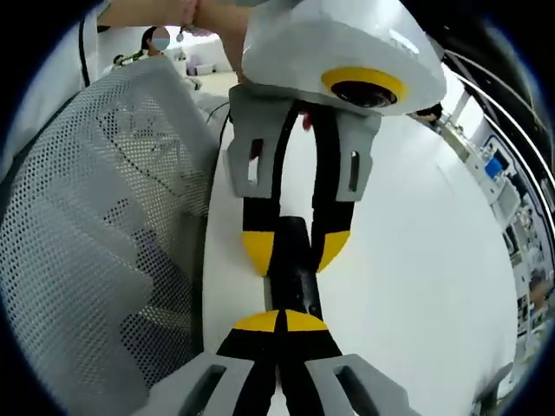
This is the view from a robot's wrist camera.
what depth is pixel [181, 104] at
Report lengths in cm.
16.5
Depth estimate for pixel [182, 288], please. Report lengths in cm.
15.3
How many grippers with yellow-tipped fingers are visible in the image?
There are two such grippers.
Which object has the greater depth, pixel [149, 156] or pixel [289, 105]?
pixel [149, 156]
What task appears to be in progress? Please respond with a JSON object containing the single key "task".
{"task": "handling a slender black object with two grippers above a white table"}
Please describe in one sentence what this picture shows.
A wide-angle view shows two grippers with yellow-tipped fingers at a slender black object above a white table, with a grey mesh container to the left and a room in the background.
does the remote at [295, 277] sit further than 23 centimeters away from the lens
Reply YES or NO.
NO.
